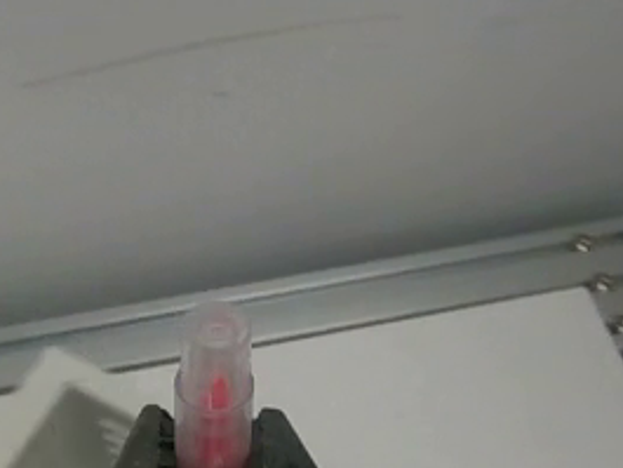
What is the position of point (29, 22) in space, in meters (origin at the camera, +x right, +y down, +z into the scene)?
(-0.120, -0.090, 0.387)

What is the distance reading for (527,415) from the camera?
47.9 cm

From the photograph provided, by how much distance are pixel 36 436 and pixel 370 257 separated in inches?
11.39

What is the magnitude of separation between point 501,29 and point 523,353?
0.169 metres

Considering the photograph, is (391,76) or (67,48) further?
(391,76)

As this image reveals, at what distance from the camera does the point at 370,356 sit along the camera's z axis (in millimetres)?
496

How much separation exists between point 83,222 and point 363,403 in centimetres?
17.6

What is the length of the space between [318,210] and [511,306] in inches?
4.69

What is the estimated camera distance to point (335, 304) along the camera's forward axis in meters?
0.537

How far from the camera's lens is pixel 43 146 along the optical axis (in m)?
0.441

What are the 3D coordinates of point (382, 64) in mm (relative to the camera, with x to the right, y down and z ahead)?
(33, -81, 456)

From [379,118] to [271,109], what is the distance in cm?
6.0

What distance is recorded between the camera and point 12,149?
438 mm

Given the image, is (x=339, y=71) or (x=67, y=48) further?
(x=339, y=71)

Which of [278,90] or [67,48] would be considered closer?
[67,48]

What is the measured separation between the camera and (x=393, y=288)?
546 millimetres

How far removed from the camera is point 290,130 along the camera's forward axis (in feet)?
1.558

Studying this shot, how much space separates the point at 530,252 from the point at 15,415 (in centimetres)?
34.5

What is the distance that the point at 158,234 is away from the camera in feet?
1.673

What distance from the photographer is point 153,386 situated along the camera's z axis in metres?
0.481

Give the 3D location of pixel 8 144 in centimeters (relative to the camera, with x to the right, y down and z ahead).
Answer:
(-14.5, -4.3, 43.4)
